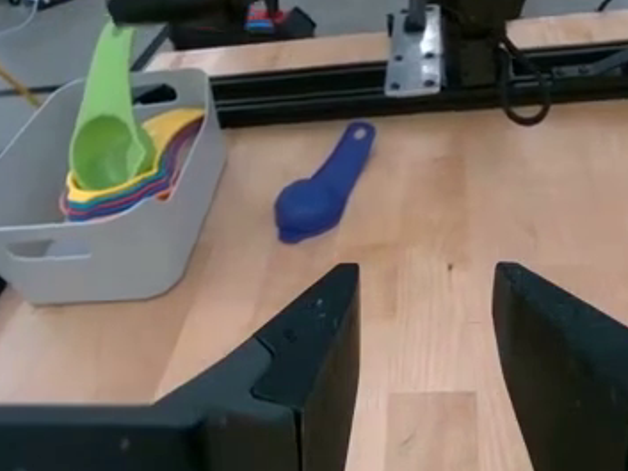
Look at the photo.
[request] To measure how far the green cup at (107, 141) is from the gripper, holding the tape's zero end at the gripper, which way would the tape run as seen from the camera, left or right?
[reply] Left
[request] Is the green cup at (107, 141) lost if only the left half of the frame is kept?
[reply] No
[request] Measuring the gap starting at the dark blue cup at (321, 194) and ending at the gripper, which direction would the ruler point, from the camera's view, right or left?
[reply] Right
